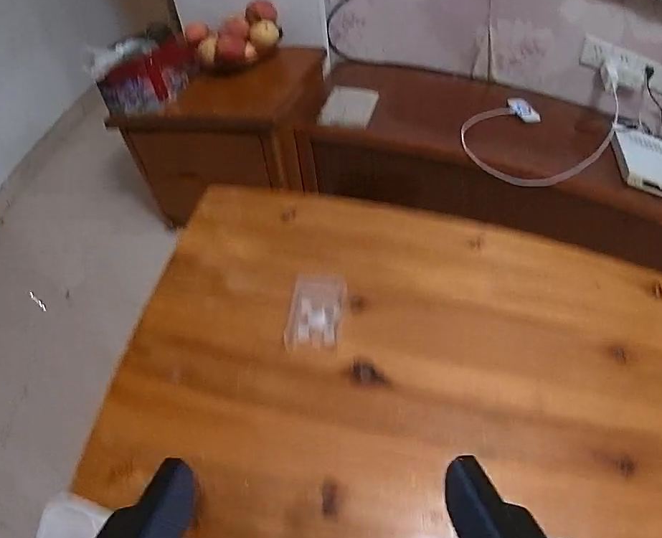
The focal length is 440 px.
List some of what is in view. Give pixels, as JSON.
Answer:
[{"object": "small clear box", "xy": [315, 315]}]

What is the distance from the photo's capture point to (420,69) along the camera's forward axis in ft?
4.013

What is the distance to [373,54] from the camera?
1234 millimetres

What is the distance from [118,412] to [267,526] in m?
0.173

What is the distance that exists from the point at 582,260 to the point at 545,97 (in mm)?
931

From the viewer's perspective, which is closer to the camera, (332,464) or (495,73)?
(332,464)

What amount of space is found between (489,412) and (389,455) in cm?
9.1

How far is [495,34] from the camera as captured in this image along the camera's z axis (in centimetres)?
105.0

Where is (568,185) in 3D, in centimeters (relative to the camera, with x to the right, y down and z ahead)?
(54.8, -21.5, 92.0)

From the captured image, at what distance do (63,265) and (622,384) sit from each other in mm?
1567

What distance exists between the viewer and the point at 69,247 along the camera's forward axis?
139.1 centimetres

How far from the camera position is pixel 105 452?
0.332m

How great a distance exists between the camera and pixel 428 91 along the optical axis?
1.141 meters

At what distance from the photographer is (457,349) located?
14.70 inches

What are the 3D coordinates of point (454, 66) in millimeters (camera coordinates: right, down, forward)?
(357, -610, 1180)

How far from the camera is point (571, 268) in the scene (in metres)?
0.420

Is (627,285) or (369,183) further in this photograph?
(369,183)

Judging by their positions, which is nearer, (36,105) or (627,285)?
(627,285)
